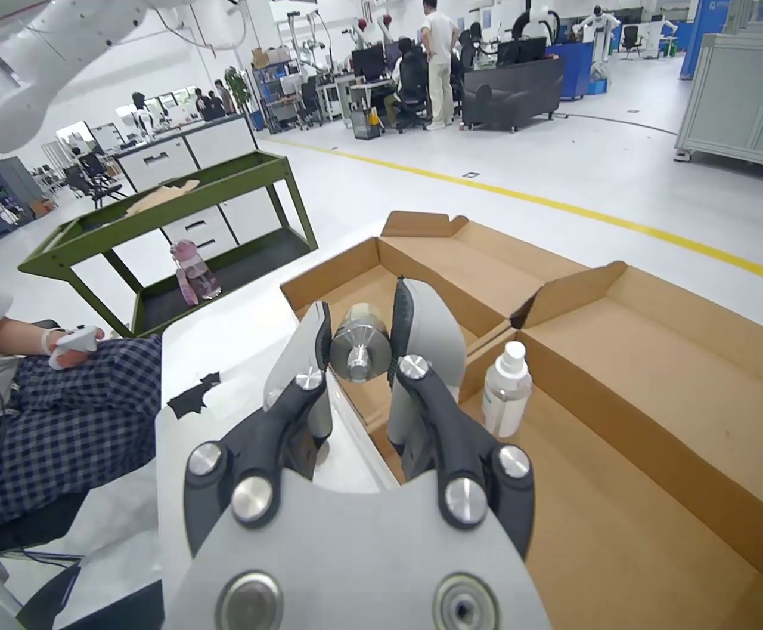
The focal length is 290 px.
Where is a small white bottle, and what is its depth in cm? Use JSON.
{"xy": [507, 379], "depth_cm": 24.2}
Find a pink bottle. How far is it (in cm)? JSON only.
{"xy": [205, 285], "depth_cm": 102.7}
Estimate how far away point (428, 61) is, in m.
3.692
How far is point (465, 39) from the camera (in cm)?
368.7
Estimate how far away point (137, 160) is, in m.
1.506
